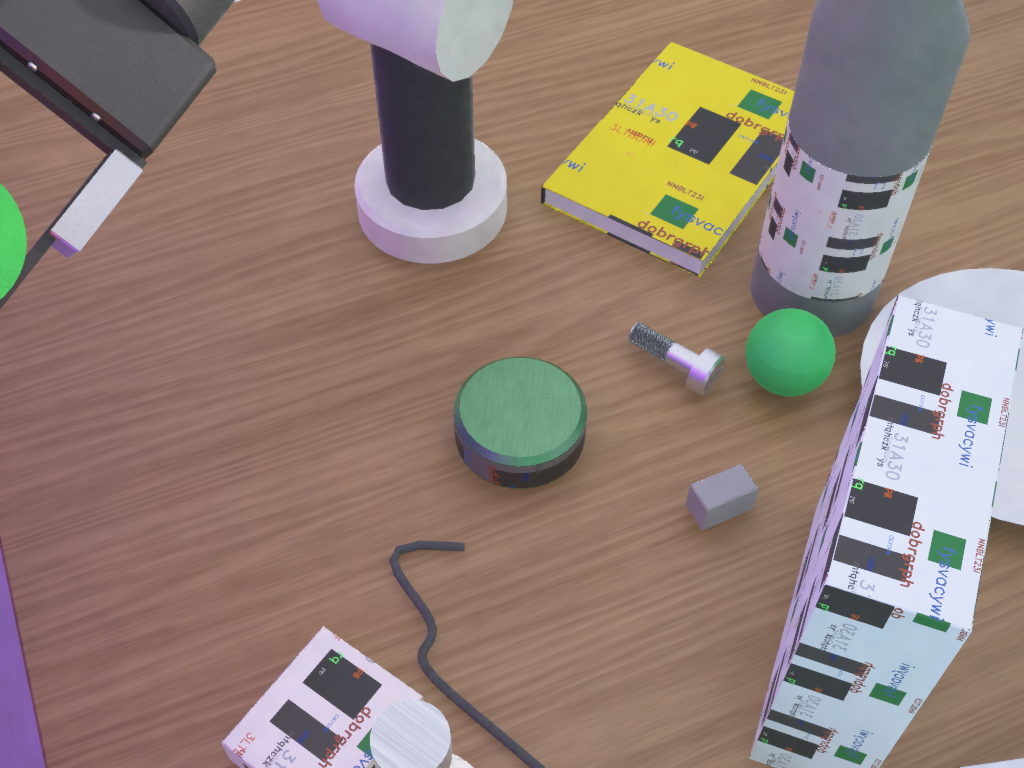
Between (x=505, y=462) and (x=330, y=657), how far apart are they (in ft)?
0.524

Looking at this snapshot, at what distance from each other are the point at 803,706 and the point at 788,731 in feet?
0.114

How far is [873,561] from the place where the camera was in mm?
535

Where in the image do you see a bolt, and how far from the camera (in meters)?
[681, 358], 0.836 meters

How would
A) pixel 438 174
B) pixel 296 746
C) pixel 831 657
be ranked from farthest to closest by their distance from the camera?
pixel 438 174
pixel 296 746
pixel 831 657

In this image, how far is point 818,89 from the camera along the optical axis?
0.723m

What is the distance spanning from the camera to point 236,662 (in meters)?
0.732

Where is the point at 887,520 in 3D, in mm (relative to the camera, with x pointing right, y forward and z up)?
(163, 547, -59)

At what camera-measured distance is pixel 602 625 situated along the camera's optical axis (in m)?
0.745

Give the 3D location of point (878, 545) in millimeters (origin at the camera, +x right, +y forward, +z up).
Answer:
(157, 540, -69)

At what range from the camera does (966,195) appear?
955mm

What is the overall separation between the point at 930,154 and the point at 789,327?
0.271 meters

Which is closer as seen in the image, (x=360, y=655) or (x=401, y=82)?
(x=360, y=655)

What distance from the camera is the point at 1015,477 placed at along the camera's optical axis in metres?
0.802

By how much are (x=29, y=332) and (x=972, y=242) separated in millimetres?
681

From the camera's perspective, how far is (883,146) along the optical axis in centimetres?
72.8

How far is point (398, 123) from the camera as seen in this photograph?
83.8 cm

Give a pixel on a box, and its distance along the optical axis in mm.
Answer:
[893,542], 541 mm

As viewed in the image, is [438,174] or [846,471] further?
[438,174]
